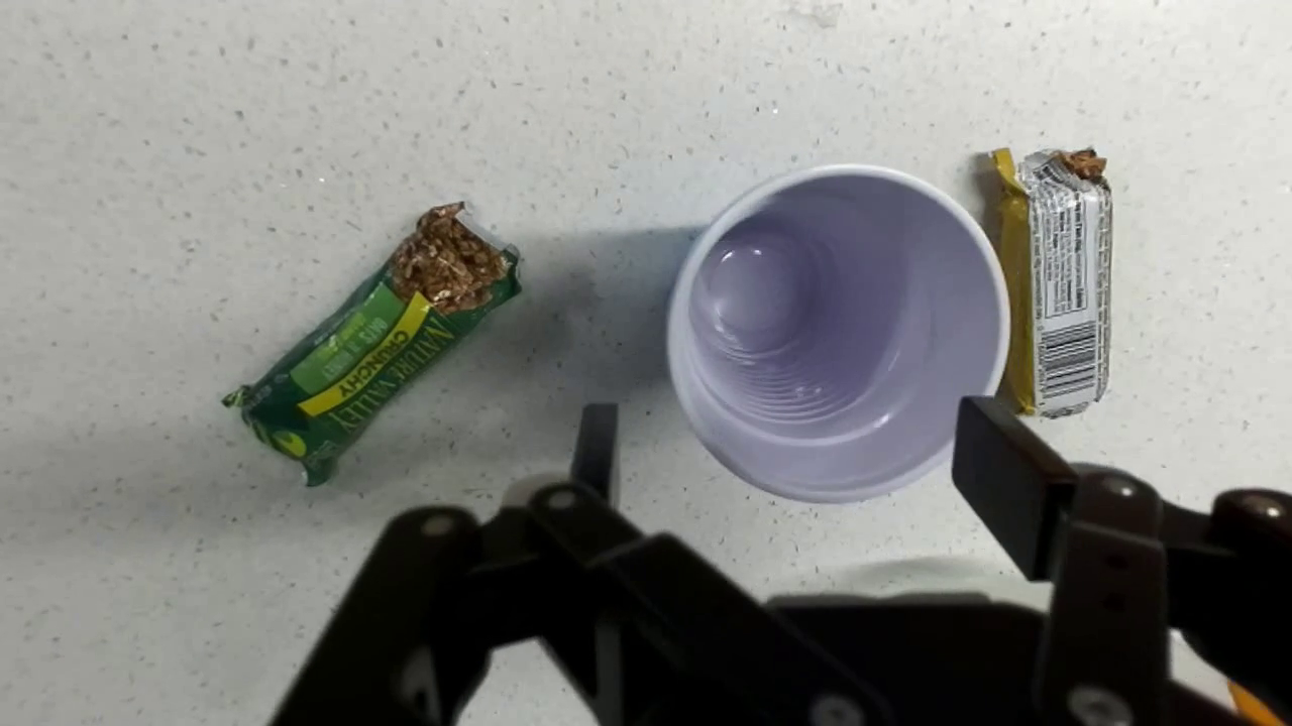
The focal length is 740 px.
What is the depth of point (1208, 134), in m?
0.327
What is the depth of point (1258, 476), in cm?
38.6
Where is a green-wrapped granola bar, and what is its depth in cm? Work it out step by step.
Position in the image: (368, 353)
Endpoints: (269, 445), (484, 234)
Size in pixels = sqrt((484 - 269)^2 + (445 - 234)^2) = 301 px
Real size: about 12.0 cm
Depth = focal length * real size / size in pixels = 740 * 12.0 / 301 = 29.5 cm
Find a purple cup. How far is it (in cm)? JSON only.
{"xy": [848, 314], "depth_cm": 28.7}
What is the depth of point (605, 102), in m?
0.290
